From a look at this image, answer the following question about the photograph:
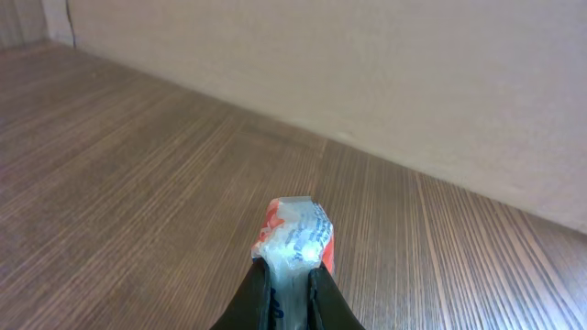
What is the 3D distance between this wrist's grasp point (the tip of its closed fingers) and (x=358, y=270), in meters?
0.170

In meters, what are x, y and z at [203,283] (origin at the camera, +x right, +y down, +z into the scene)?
(-0.060, 0.083, 0.205)

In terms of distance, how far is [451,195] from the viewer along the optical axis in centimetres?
37.1

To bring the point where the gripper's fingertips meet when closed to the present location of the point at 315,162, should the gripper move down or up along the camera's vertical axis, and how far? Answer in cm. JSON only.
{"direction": "up", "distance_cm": 3.6}

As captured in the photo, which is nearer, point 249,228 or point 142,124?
point 249,228

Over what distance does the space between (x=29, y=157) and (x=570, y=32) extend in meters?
0.494

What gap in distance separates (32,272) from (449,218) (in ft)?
1.217

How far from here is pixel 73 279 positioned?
185mm

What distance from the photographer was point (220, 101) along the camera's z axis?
0.402 m

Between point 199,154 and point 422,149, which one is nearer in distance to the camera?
point 199,154

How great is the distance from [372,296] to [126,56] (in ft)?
1.366

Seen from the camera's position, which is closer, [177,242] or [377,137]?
[177,242]

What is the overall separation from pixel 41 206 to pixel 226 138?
0.176 metres

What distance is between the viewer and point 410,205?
13.06 inches

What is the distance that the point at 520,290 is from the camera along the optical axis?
0.277 metres

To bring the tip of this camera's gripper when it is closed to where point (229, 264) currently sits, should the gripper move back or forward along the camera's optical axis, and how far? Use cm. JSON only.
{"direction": "forward", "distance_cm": 12.6}

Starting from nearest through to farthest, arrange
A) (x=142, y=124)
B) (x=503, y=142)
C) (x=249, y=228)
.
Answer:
(x=249, y=228), (x=142, y=124), (x=503, y=142)

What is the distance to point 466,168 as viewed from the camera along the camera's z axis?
14.77 inches

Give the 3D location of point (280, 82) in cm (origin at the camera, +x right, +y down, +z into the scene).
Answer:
(-1.3, -10.2, 37.1)

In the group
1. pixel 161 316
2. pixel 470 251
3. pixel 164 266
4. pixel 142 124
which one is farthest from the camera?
pixel 142 124

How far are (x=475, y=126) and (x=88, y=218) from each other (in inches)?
15.54

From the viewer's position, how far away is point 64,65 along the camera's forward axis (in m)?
0.372

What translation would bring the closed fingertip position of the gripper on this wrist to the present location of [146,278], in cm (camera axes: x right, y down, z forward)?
(-9.6, 4.1, 10.2)

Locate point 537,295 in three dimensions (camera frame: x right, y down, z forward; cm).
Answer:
(23.2, 12.4, 27.7)

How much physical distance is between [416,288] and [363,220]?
0.246ft

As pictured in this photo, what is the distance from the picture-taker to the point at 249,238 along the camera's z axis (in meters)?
0.243

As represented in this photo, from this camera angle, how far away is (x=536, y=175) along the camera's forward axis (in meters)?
0.358
